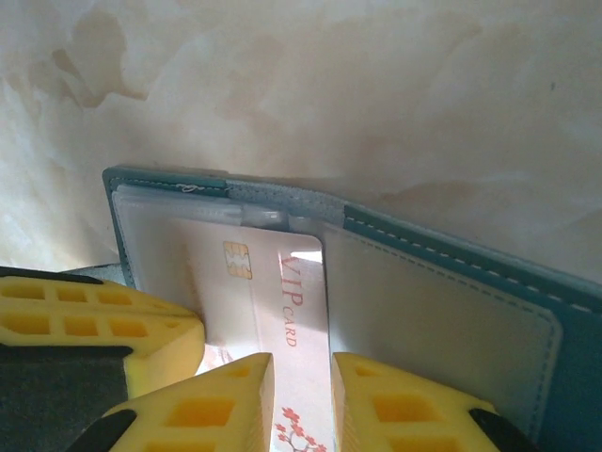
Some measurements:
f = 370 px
- nearer to lens (the point at column 466, row 82 / the point at column 281, row 378): the point at column 466, row 82
- less depth (the point at column 528, row 103 vs the card at column 268, row 282): the point at column 528, row 103
- the point at column 378, row 221 camera depth: 0.089 metres
- the point at column 427, row 94 distance from viewpoint: 0.076 metres
- the point at column 147, row 187 depth (from camera): 0.125 metres
- the point at column 321, row 346 z distance from camera: 0.103 metres
